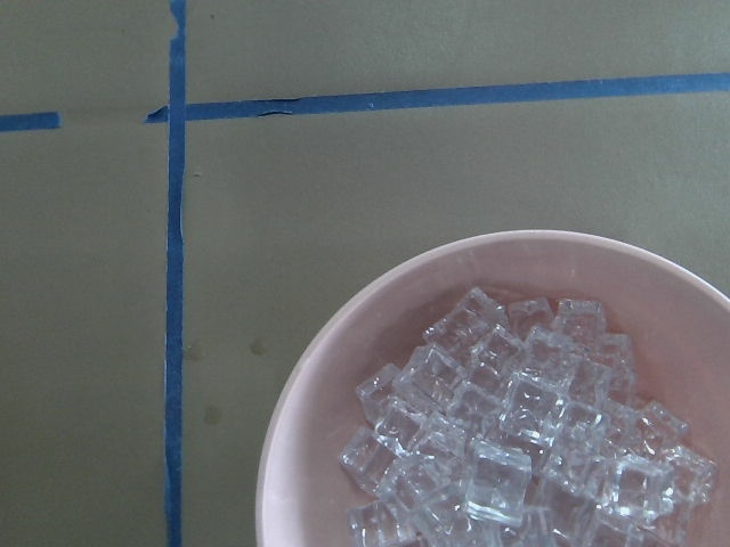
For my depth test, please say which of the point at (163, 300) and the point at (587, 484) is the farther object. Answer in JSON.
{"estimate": "point at (163, 300)"}
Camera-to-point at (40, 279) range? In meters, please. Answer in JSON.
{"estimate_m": 0.307}
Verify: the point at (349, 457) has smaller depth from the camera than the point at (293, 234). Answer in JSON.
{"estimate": true}
